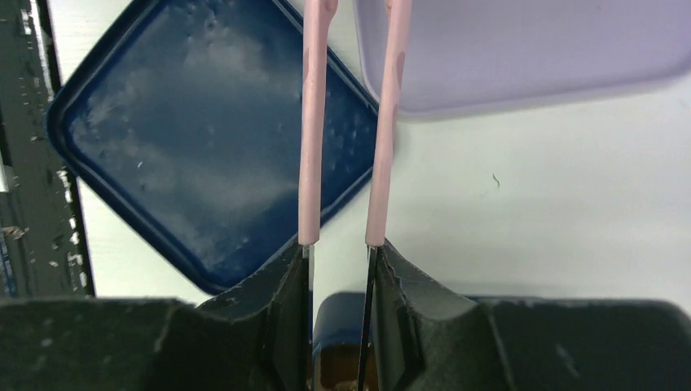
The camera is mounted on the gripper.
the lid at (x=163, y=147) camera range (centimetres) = 24.9
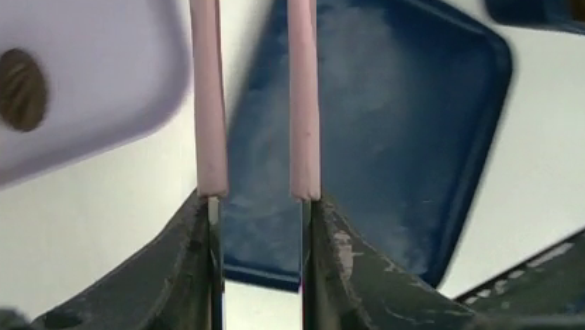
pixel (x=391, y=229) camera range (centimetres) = 39.7
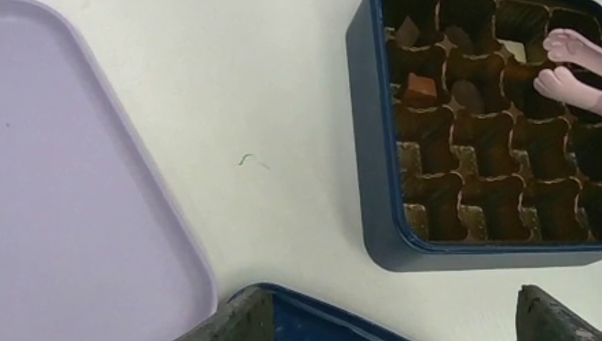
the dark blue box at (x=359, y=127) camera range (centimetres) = 38.3
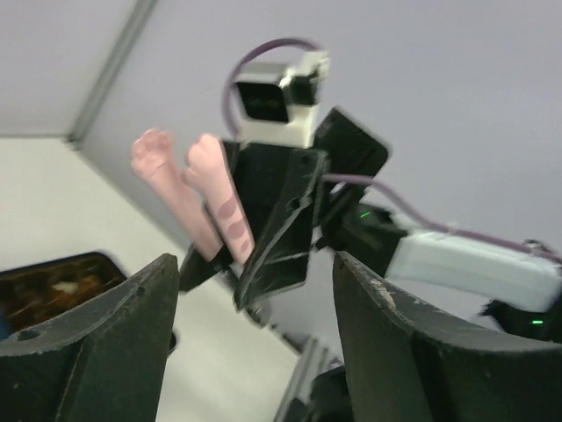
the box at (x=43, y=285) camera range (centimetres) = 45.0
